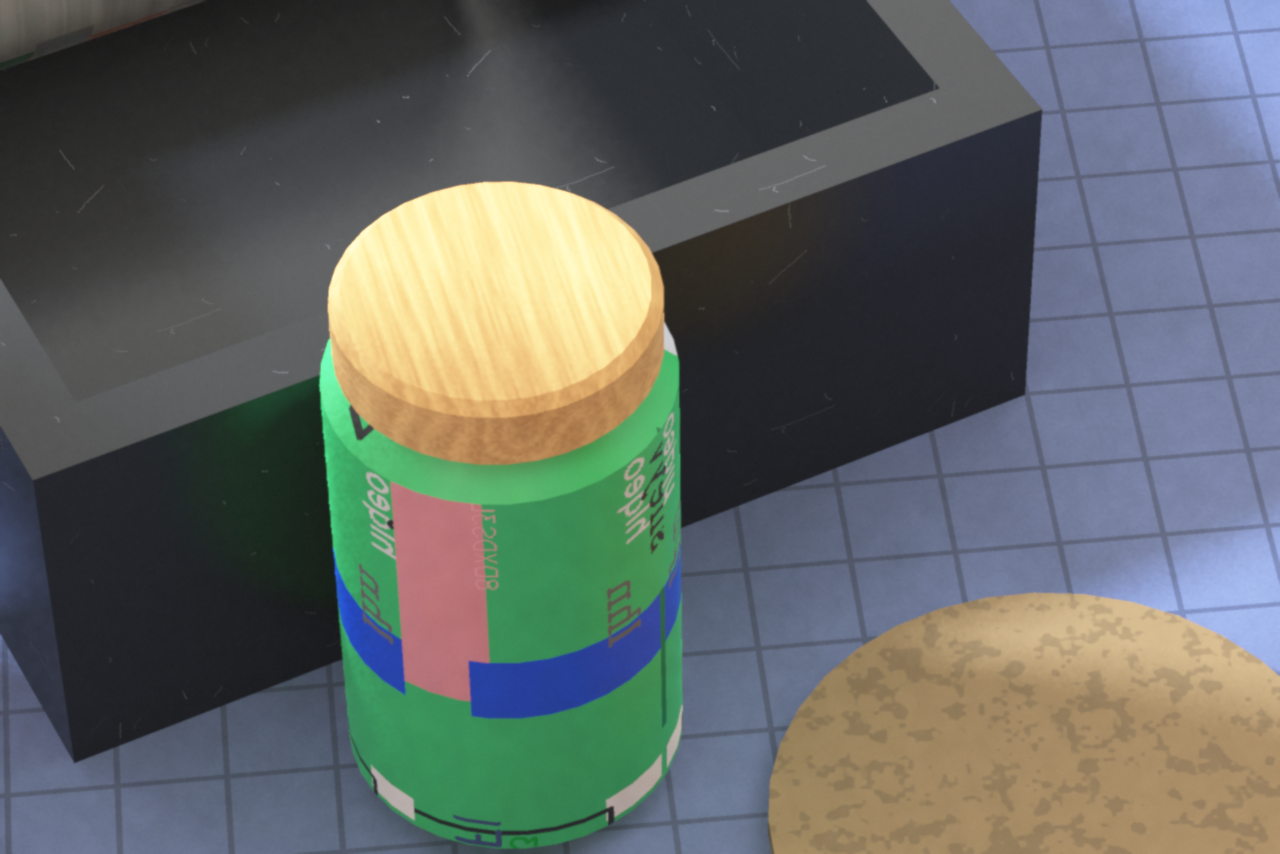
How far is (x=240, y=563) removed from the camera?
2.937ft

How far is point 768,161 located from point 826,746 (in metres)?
0.107

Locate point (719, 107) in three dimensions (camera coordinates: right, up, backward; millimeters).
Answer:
(16, 66, -1026)

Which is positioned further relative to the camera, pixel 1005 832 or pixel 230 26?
pixel 230 26

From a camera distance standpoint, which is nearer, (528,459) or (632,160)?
(528,459)

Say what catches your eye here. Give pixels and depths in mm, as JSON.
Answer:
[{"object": "jar", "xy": [505, 513], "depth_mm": 824}]

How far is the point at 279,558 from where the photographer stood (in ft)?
2.951

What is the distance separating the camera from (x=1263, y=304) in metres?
0.988

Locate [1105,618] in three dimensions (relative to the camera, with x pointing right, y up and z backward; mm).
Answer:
(86, -35, -925)

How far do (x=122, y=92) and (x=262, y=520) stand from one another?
0.557 ft

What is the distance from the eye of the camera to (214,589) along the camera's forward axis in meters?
0.897

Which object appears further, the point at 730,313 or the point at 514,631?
the point at 730,313

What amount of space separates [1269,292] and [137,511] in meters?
0.246

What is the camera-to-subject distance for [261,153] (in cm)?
101.8

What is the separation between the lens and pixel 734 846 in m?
0.894

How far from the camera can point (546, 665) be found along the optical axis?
0.853 m

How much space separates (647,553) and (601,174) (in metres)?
0.178

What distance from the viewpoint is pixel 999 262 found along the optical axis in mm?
941
